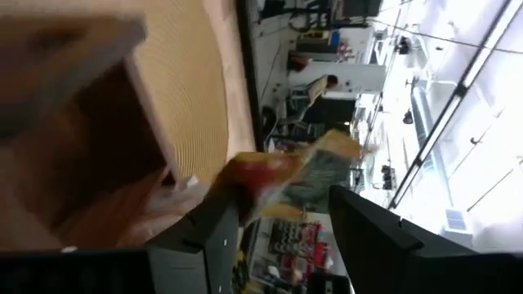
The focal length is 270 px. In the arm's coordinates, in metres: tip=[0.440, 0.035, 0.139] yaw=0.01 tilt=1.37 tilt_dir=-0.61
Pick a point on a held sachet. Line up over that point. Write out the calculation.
Held sachet: pixel (285, 176)
Going straight down, the gripper lands at: (288, 195)
Offset right in the image ≈ 0.001 m
Offset up in the image ≈ 0.013 m
Image right, in the arm's axes = (cos(yaw), sin(yaw)) = (cos(0.01), sin(0.01)) = (1.000, 0.010)
Image up, in the arm's axes = (-sin(yaw), cos(yaw)) = (-0.010, 1.000)
Move = offset right × image right + offset up × image up = 0.001 × (1.000, 0.010) + 0.013 × (-0.010, 1.000) = (0.001, 0.013) m
Goal = tip + move = (0.440, 0.035) + (0.001, 0.013) = (0.441, 0.048) m
Distance to move = √(0.001² + 0.013²) = 0.013 m
Lined up already (within 0.02 m)? 0.013 < 0.02, so yes
